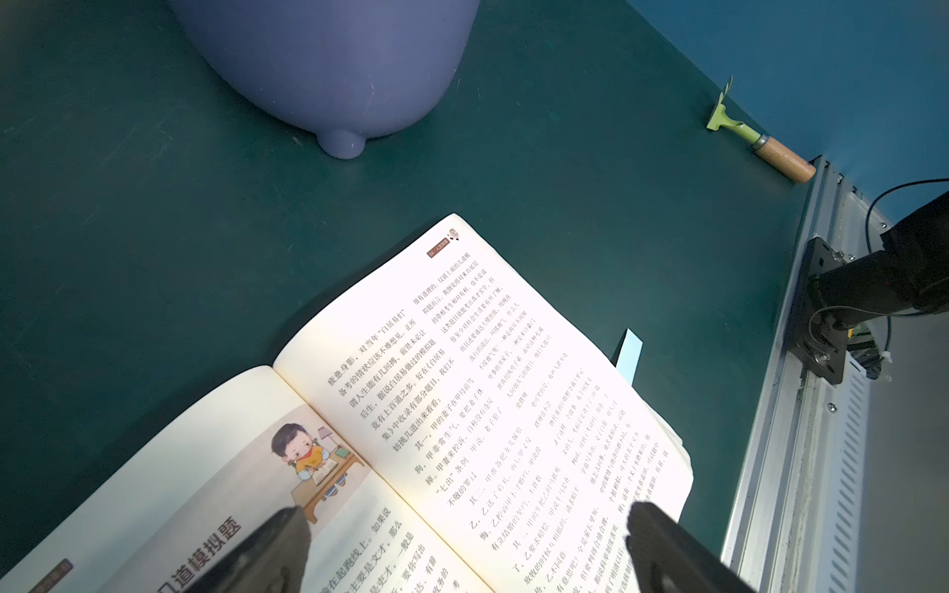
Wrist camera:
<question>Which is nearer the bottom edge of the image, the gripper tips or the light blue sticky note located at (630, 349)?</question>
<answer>The gripper tips are closer to the bottom edge than the light blue sticky note located at (630, 349).</answer>
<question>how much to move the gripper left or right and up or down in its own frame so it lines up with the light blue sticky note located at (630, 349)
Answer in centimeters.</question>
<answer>The sideways and vertical offset from the gripper's axis to the light blue sticky note located at (630, 349) is 13 cm right and 7 cm down.</answer>
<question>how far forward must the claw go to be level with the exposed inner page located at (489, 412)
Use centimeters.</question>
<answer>Something like 10 cm.</answer>
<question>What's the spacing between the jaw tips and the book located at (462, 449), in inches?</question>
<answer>4 in.</answer>
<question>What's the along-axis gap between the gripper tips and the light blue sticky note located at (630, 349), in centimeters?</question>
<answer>17 cm in the pointing direction.</answer>
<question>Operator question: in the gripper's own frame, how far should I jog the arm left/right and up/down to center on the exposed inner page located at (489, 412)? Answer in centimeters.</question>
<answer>The in-plane displacement from the gripper axis to the exposed inner page located at (489, 412) amounts to 1 cm right and 6 cm down.</answer>
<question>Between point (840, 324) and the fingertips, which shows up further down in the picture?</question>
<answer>In the picture, the fingertips appear further down.</answer>
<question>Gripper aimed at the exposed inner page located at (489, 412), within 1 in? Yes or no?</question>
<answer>No.</answer>
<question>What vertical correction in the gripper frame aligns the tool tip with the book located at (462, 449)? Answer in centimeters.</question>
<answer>The gripper's vertical error to the book located at (462, 449), expressed in its own frame, is 7 cm down.</answer>
